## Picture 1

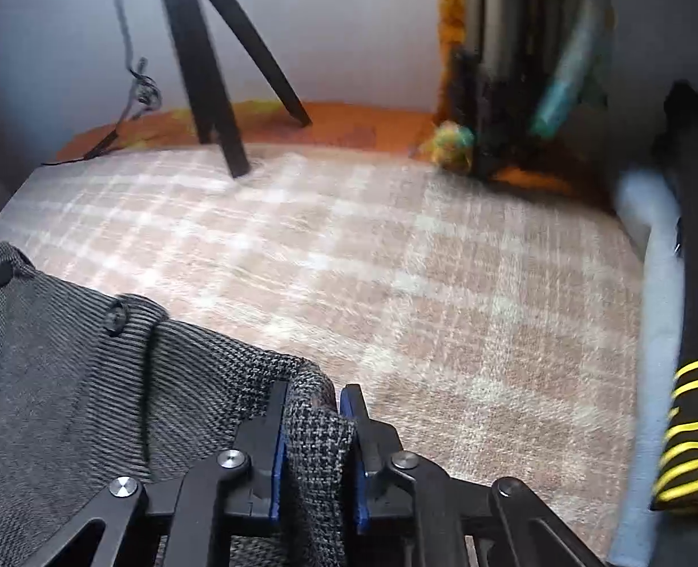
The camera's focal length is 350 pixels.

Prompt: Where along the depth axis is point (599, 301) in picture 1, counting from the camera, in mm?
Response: Estimated at 130 mm.

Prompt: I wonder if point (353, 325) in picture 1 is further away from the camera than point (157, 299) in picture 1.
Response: no

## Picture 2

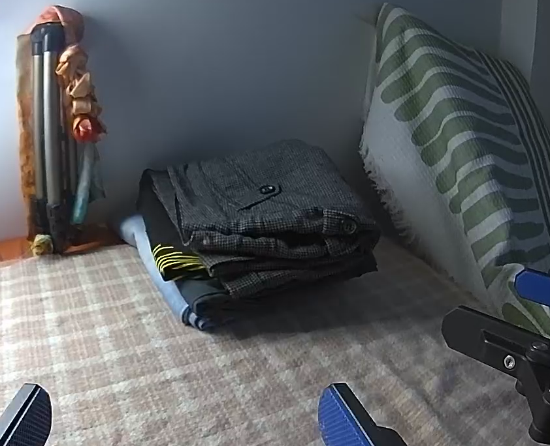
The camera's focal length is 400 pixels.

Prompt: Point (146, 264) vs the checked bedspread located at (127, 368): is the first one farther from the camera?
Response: yes

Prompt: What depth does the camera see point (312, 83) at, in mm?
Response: Maybe 662 mm.

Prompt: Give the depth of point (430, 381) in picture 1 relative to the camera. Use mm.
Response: Close to 123 mm.

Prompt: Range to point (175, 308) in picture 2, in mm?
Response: Roughly 386 mm from the viewpoint.

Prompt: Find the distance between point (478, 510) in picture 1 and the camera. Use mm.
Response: 63 mm.

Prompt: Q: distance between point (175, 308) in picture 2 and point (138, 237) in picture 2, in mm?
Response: It's about 123 mm.

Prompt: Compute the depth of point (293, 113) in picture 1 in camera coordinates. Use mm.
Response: Its depth is about 235 mm.

